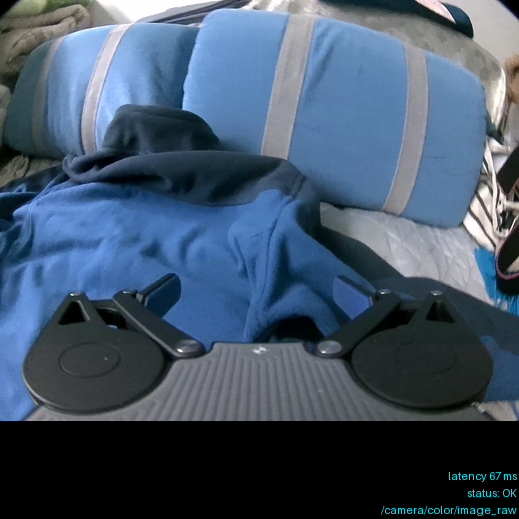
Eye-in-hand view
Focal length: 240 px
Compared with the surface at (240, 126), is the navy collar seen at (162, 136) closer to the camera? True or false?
true
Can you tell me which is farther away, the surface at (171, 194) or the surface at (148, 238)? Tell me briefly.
Looks like the surface at (171, 194).
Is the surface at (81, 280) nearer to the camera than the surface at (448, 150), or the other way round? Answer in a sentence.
The surface at (81, 280) is nearer.
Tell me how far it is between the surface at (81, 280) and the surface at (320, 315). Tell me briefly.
Roughly 23.0 cm.
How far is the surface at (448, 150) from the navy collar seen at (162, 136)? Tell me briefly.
About 45.1 cm apart.
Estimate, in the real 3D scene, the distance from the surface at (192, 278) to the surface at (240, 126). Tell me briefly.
Close to 24.3 cm.
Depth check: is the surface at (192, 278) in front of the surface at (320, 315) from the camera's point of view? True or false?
false
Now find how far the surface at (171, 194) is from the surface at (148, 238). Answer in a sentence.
The distance is about 7.9 cm.
